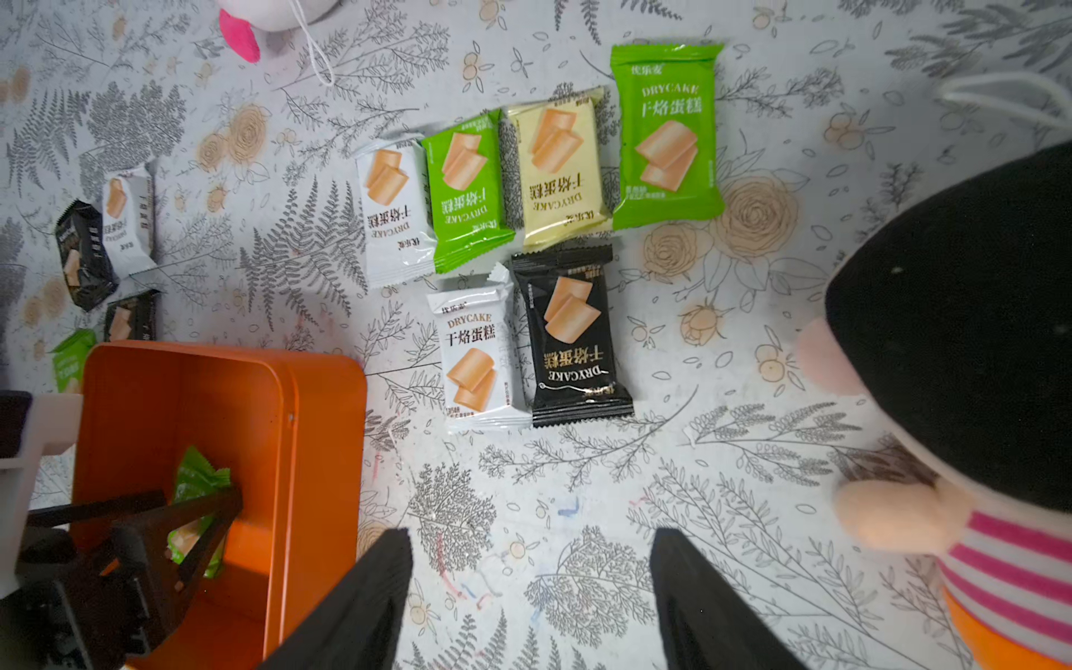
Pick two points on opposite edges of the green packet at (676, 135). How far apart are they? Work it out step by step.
Physical span ≈ 4.4 cm
Edges: (621, 137), (715, 135)
Span in pixels = √((715 − 621)² + (137 − 135)²) = 94 px
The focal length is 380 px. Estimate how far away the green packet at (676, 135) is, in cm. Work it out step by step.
Depth = focal length × physical span ÷ span in pixels = 380 × 4.4 ÷ 94 = 17.8 cm
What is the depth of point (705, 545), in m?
0.19
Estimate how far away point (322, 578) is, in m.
0.23
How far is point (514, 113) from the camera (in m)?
0.21
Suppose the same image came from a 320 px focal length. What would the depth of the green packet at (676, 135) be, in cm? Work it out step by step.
Depth = focal length × physical span ÷ span in pixels = 320 × 4.4 ÷ 94 = 15.0 cm
